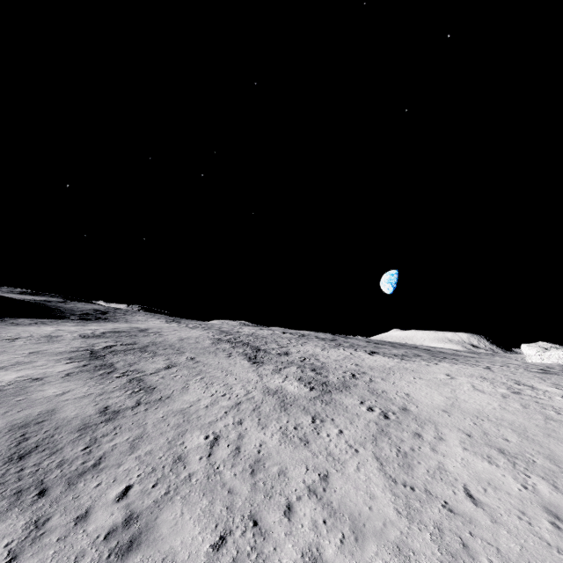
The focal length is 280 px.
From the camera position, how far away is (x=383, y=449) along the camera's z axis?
11703 millimetres

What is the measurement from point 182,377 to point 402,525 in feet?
55.0

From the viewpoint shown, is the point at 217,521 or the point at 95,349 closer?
the point at 217,521

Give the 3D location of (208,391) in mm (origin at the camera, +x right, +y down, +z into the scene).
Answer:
(-4725, 7131, 18328)

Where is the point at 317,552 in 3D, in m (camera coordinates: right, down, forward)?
(0.90, 6.80, 7.07)

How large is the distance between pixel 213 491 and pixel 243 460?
184 centimetres

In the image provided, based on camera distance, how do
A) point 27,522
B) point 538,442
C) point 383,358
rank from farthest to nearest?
point 383,358, point 538,442, point 27,522

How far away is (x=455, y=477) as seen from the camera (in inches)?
391

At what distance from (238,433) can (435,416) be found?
34.0 feet

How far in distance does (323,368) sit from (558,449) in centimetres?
1679

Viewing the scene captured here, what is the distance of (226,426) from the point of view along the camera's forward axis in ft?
44.4

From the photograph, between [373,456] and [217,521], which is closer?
[217,521]

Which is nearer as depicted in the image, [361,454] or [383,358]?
[361,454]

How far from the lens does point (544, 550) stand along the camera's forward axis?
23.3 feet

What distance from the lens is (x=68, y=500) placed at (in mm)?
8508

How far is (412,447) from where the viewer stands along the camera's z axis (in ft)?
39.1

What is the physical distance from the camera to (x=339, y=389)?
19750mm

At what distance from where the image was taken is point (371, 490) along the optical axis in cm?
930

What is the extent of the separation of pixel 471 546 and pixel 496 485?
326cm

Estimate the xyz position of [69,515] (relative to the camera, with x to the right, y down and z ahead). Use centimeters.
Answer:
(-600, 662, 795)

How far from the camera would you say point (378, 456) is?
11258mm

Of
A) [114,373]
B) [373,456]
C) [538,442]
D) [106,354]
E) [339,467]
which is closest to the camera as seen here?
[339,467]

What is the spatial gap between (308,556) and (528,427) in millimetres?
13044
